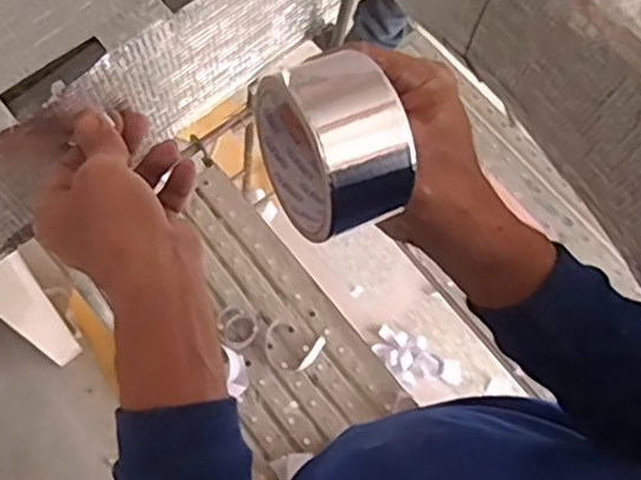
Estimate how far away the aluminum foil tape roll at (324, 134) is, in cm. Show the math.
Edges: (306, 60), (369, 224)
Physical size ≈ 9.2 cm
Apparent size = √((369 − 306)² + (224 − 60)²) = 176 px
Focal length ≈ 710 px
Distance = focal length × physical size / apparent size = 710 × 9.2 / 176 = 37.1 cm
